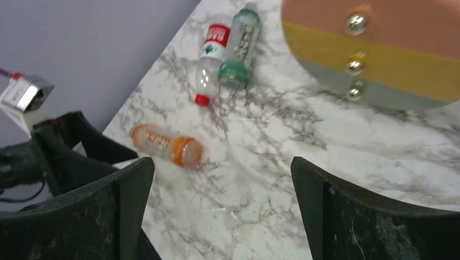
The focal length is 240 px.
If the arm must stay on the far side of the green bottle near x=241, y=48 from the orange bottle near x=165, y=145, which side of the green bottle near x=241, y=48 should it be on, left or right?
[A] left
[B] right
[B] right

If the picture were flipped upside down, would the orange bottle near x=165, y=145 be above the red-labelled bottle near x=210, y=59?
[A] no
[B] yes
[B] yes

Suppose I flip the picture like a mirror. Where does the orange bottle near x=165, y=145 land relative to the green bottle near x=241, y=48: right or left?
[A] right
[B] left
[A] right

